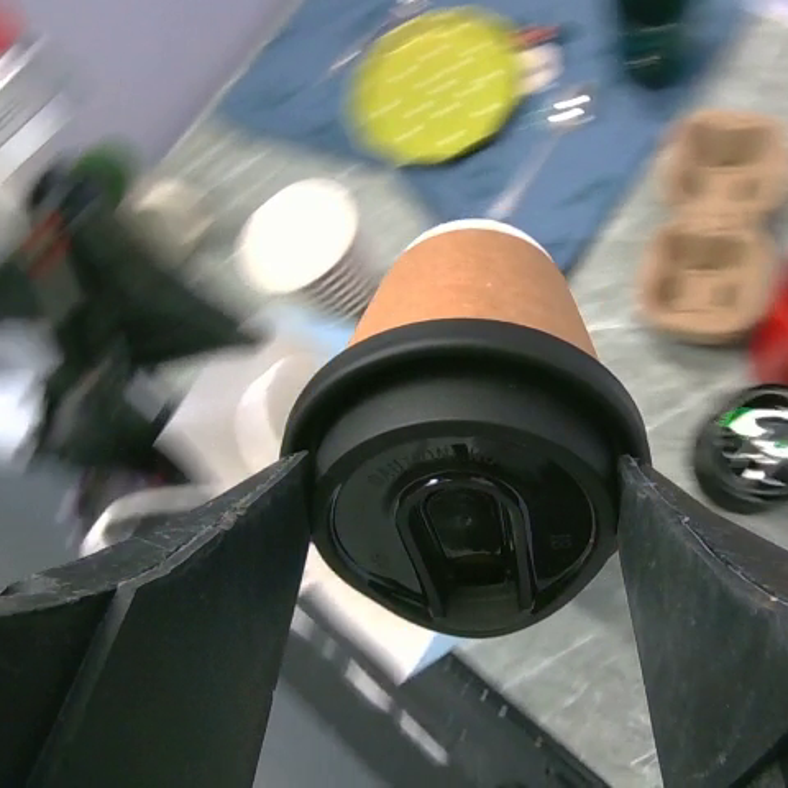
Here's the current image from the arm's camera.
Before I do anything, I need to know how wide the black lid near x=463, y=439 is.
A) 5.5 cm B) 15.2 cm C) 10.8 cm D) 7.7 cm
D
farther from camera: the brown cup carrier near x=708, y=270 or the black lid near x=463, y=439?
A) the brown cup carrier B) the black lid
A
